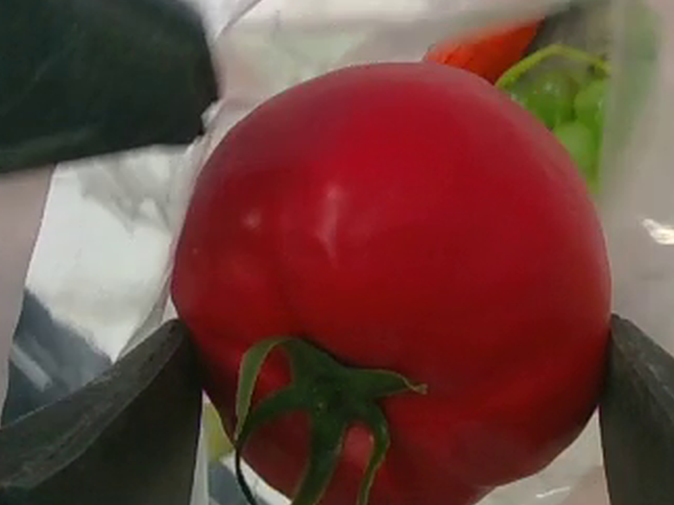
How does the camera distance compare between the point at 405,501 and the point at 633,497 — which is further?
the point at 405,501

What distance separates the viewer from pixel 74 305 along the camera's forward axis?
0.51 meters

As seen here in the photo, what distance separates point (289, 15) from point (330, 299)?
0.36 meters

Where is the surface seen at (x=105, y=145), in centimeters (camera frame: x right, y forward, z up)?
(-2.8, 10.3, 1.3)

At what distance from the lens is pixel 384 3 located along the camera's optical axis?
0.42m

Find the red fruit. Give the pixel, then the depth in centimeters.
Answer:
(395, 238), 11.4 centimeters

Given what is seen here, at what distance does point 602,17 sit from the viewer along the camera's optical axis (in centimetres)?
35.6

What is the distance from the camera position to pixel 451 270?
0.12 metres

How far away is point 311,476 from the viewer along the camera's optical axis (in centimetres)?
12.9

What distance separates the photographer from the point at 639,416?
0.10 meters

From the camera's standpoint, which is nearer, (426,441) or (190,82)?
(190,82)

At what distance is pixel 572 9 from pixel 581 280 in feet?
0.90

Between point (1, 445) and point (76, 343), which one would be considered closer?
point (1, 445)

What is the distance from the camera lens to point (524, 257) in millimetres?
118

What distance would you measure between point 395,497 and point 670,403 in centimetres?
5.1

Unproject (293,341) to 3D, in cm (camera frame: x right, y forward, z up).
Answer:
(-0.6, 12.1, -1.3)

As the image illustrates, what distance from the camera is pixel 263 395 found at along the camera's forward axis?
12.9cm

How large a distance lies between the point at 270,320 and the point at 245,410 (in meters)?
0.01
